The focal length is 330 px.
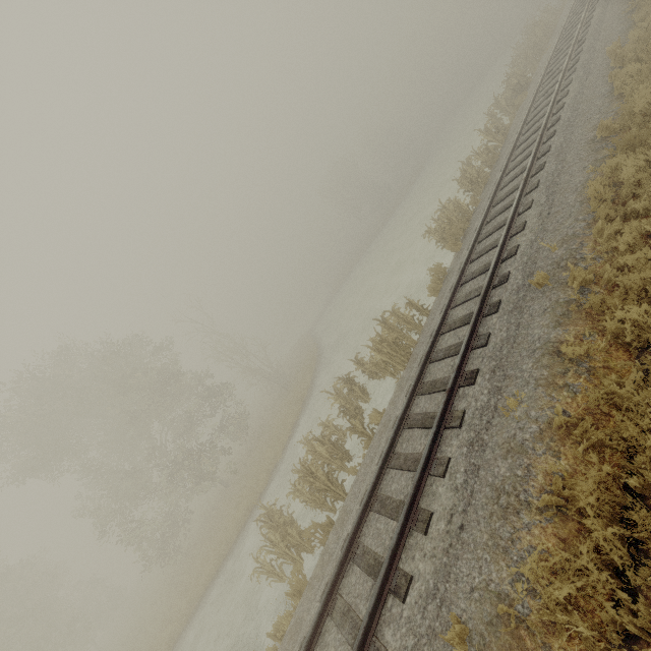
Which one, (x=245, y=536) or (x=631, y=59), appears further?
(x=245, y=536)

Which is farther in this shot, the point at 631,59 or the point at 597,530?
the point at 631,59

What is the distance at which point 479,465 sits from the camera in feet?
18.2

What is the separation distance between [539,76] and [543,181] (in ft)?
44.3

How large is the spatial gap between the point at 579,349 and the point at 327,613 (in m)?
6.66

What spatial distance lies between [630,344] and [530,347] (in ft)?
4.69

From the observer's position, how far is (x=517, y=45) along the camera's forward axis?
2858 centimetres

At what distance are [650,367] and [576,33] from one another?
20167 mm

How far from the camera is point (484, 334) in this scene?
292 inches

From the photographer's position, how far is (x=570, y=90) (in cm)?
1238

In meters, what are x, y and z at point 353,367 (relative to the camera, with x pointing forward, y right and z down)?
(18.50, 1.59, 2.40)

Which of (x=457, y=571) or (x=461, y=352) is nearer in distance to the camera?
(x=457, y=571)

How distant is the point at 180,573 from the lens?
23.0m

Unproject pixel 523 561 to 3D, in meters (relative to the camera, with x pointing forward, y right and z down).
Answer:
(4.17, 2.53, 3.03)

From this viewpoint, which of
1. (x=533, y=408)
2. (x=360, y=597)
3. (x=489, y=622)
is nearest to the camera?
(x=489, y=622)

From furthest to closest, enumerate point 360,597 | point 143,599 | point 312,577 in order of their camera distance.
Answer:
1. point 143,599
2. point 312,577
3. point 360,597

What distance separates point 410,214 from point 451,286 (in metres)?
27.3

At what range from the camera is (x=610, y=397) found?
4.64 meters

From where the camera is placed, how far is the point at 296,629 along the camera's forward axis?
7238 millimetres

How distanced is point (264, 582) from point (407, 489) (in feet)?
28.9

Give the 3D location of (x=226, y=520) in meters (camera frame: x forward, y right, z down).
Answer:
(19.94, -6.07, 11.93)
